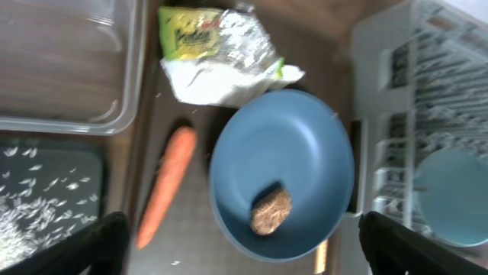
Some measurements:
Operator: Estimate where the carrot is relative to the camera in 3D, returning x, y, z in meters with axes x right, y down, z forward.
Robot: (-0.068, 0.007, 0.262)
